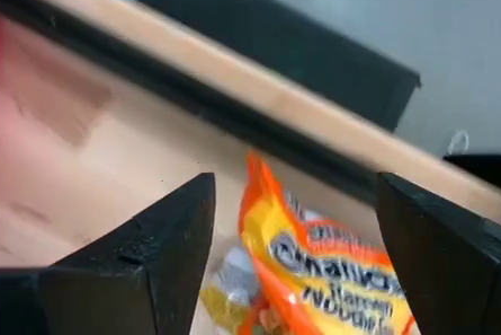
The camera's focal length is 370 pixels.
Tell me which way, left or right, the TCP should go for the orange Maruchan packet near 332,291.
Right
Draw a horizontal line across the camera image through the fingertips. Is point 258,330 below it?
Yes
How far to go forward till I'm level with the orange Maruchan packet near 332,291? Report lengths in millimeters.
21 mm
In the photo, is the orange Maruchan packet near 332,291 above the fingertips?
No
